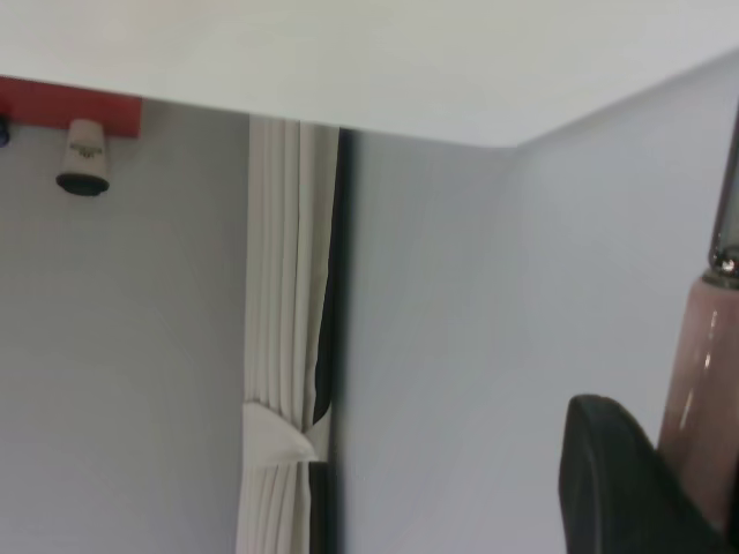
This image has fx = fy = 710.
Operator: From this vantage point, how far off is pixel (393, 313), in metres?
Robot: 1.10 metres.
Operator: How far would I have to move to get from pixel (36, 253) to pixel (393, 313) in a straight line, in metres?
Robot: 0.87 metres.
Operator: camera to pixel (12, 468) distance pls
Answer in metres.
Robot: 1.46 metres.
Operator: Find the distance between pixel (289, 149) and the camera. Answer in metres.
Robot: 1.31 metres.
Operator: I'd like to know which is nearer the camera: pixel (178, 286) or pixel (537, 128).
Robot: Pixel (537, 128).
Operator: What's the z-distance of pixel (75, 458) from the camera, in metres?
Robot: 1.50 metres.
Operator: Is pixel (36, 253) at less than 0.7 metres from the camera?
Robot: No.
